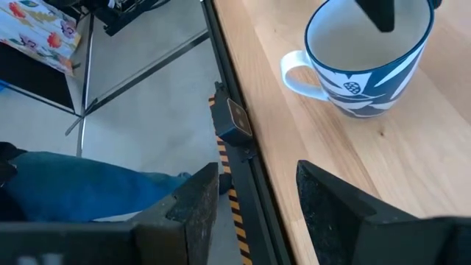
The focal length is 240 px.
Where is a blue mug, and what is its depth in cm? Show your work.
Pixel: (358, 88)
Edges: (309, 21), (415, 69)
Size in pixels = sqrt((415 - 309)**2 + (69 - 21)**2) = 116 px
Actual size ~ 8.7 cm
Distance = focal length * actual size / size in pixels = 240 * 8.7 / 116 = 18.0 cm
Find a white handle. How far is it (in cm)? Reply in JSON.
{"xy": [296, 59], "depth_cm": 21.7}
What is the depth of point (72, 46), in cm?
269.3
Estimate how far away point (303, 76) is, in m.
0.314
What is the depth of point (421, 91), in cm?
24.4
